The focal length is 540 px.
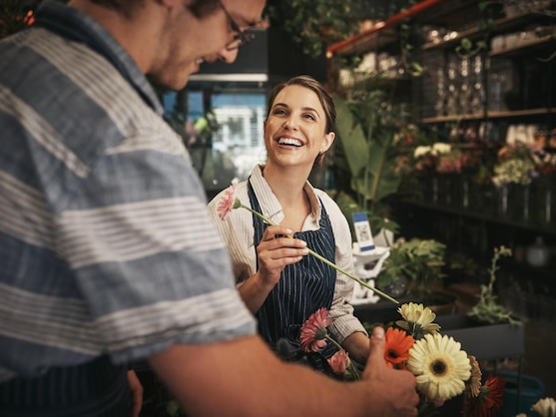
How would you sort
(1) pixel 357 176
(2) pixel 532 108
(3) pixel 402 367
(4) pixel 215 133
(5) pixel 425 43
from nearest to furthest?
1. (3) pixel 402 367
2. (1) pixel 357 176
3. (4) pixel 215 133
4. (2) pixel 532 108
5. (5) pixel 425 43

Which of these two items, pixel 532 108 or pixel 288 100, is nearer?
pixel 288 100

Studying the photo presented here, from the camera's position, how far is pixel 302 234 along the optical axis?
1.32 metres

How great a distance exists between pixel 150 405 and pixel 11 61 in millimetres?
1110

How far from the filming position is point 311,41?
13.6ft

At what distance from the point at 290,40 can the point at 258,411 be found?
3961mm

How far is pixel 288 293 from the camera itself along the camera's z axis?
4.20 feet

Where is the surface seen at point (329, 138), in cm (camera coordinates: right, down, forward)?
(13, -18, 138)

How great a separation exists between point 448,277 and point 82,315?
7.74 ft

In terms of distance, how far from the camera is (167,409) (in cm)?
129

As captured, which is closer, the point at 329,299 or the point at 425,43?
the point at 329,299

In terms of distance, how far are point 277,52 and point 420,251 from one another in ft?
7.64

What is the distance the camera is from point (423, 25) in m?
6.63

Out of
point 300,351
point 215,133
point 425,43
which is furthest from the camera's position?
point 425,43

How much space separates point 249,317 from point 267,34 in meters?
3.72

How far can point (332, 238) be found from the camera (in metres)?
1.36

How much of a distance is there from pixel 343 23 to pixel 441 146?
1.29 m

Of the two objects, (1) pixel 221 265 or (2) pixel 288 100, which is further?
(2) pixel 288 100

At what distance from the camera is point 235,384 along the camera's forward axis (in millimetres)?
565

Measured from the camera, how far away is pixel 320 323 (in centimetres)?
102

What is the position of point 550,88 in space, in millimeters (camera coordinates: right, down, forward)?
(2483, -1096, 4873)

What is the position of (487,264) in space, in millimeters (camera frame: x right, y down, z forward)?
(1867, 502, 4770)

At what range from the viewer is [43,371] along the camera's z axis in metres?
0.64
